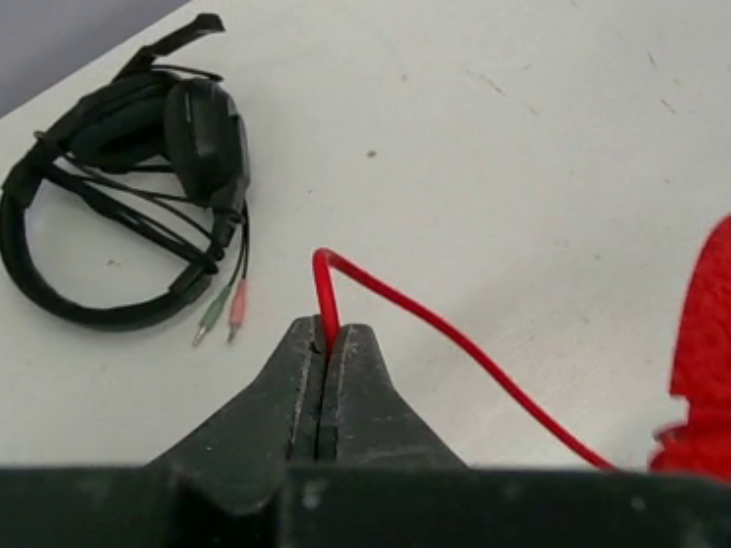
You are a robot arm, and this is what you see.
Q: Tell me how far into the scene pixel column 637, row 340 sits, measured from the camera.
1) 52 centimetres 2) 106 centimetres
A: 1
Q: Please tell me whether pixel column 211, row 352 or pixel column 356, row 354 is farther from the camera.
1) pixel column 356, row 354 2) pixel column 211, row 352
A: 2
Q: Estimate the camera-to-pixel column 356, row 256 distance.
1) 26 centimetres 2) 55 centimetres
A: 2
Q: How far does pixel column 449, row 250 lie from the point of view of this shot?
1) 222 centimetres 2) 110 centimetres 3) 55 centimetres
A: 3
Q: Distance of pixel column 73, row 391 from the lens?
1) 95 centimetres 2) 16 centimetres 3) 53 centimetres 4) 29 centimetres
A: 3
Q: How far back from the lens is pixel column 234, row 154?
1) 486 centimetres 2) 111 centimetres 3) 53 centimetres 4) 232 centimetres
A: 3
